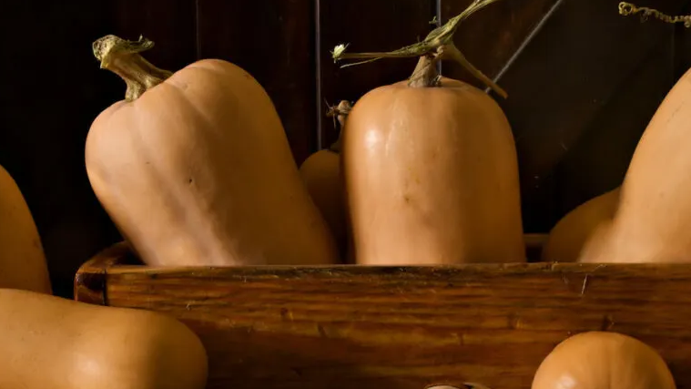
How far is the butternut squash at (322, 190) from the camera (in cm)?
76.5
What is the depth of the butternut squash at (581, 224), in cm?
71.4
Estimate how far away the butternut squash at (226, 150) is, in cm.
65.0
